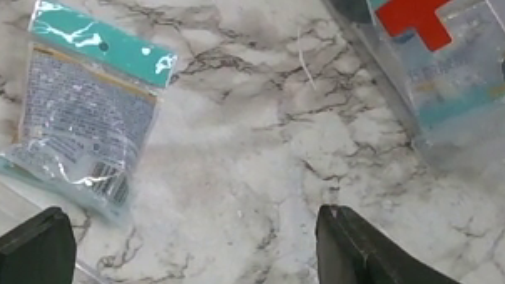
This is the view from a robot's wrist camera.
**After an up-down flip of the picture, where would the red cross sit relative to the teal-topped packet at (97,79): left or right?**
Right

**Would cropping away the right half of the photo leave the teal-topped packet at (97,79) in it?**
Yes

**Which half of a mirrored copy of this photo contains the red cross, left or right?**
Left

